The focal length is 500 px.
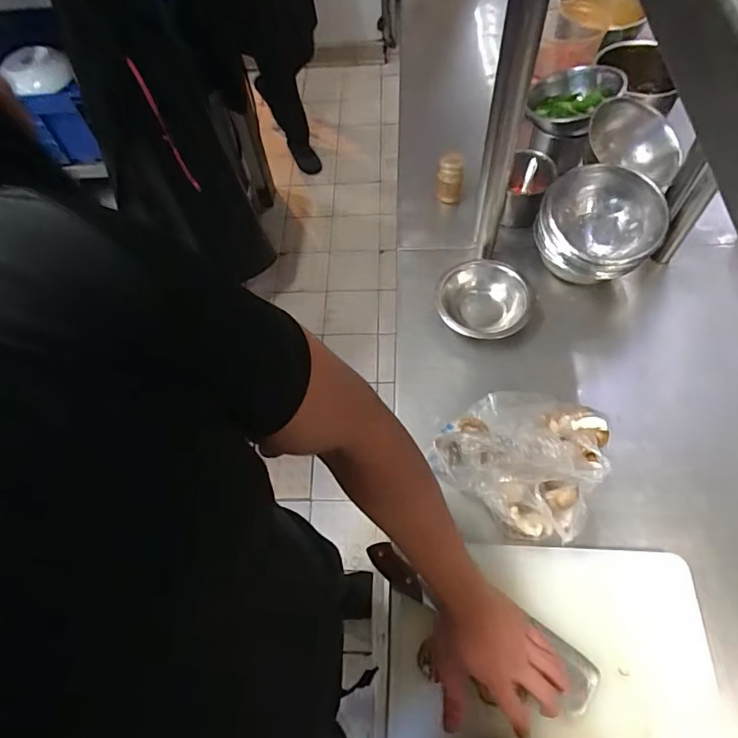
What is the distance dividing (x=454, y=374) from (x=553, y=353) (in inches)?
6.49

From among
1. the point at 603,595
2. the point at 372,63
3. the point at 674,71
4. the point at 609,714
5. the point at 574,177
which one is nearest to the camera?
the point at 609,714

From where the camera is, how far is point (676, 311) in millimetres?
793

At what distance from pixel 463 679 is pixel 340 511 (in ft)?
3.16

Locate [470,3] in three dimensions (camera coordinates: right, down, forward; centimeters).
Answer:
(25.3, -91.3, 124.5)

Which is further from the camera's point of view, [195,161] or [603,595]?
[195,161]

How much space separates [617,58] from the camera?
992 mm

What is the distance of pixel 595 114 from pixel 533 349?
0.41 m

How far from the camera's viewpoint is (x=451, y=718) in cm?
50.9

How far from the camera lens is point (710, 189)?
0.74 metres

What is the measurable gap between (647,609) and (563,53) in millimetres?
946

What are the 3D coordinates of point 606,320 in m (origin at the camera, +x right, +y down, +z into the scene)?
(0.371, -0.076, 0.778)

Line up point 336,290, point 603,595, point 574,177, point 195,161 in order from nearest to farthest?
point 603,595 < point 574,177 < point 195,161 < point 336,290

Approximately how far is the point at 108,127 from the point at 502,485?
4.173 ft

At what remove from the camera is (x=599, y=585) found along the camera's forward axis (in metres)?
0.60

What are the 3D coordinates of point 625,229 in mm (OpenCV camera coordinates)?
(398, -217, 774)

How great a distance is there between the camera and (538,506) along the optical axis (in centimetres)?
60.6

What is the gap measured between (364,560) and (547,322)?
35.95 inches

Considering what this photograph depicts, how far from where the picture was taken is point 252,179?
1.85m

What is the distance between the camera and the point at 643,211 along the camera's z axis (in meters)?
0.72

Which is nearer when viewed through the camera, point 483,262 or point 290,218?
point 483,262

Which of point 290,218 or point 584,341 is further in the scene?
point 290,218

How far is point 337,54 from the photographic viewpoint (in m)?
2.41
